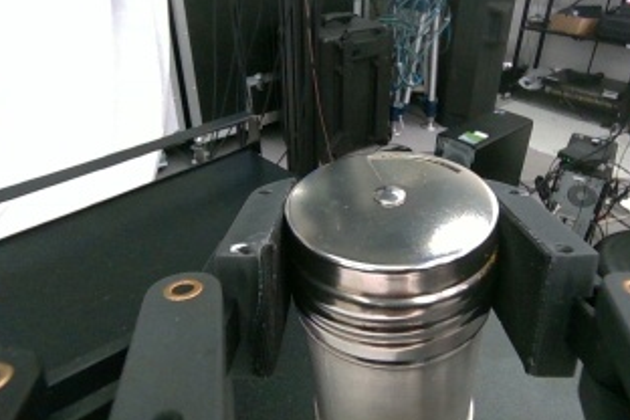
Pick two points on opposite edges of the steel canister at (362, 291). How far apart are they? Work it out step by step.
Actual size ≈ 3.7 cm
Endpoints: (293, 291), (491, 291)
Size in the image = 491 − 293 = 198 px
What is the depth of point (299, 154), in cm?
141.3
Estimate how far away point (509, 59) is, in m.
2.965
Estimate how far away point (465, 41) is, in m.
2.150
